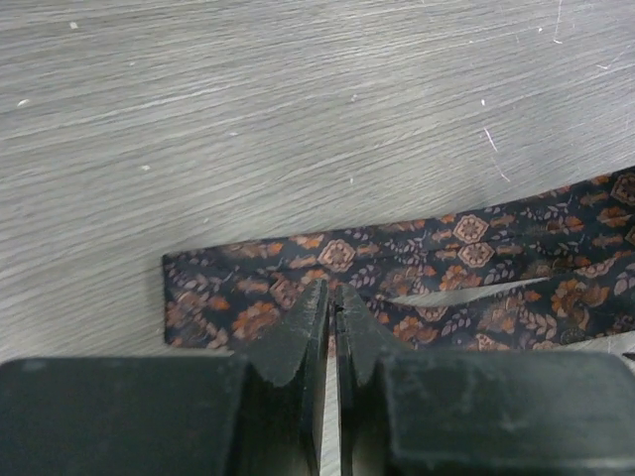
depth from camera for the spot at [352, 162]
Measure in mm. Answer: 233 mm.
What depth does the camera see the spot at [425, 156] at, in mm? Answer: 250 mm.
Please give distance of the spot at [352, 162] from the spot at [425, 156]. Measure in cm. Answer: 4.8 cm.
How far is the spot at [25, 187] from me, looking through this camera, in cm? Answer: 17.9 cm.
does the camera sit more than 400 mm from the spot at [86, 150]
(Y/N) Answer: N.
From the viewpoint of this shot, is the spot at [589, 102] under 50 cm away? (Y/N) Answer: Y.
